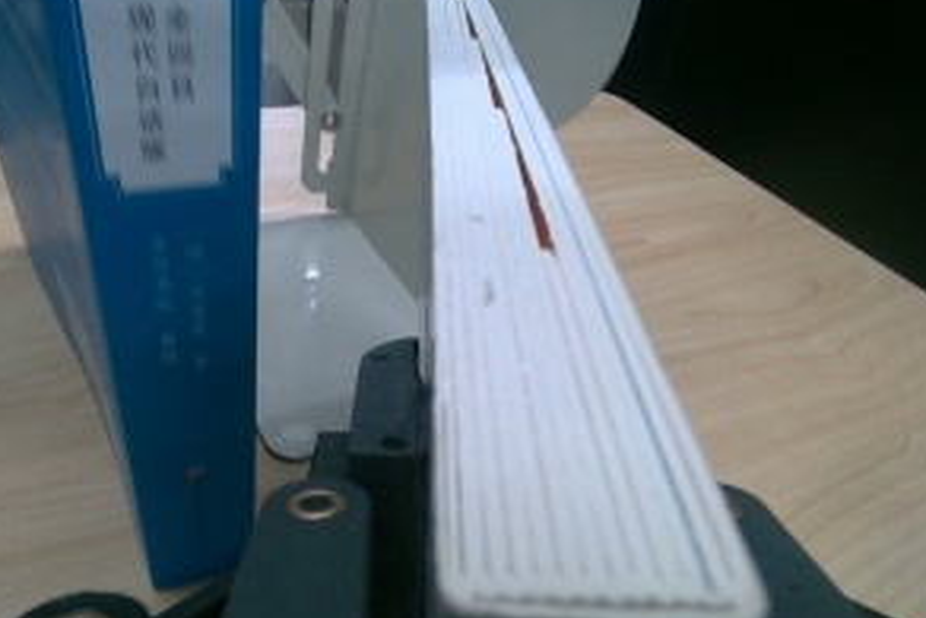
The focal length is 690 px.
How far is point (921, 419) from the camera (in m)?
0.29
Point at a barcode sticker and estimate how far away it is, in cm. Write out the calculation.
Position in the image: (153, 20)
Opposite edges: (92, 84), (229, 81)
Span in pixels = √((229 - 92)² + (84 - 81)²) = 137 px
Physical span ≈ 1.8 cm
Depth = focal length × physical span / span in pixels = 690 × 1.8 / 137 = 9.1 cm
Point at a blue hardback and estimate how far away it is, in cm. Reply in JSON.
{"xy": [144, 251], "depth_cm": 11.2}
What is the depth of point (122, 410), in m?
0.13
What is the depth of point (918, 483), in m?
0.27
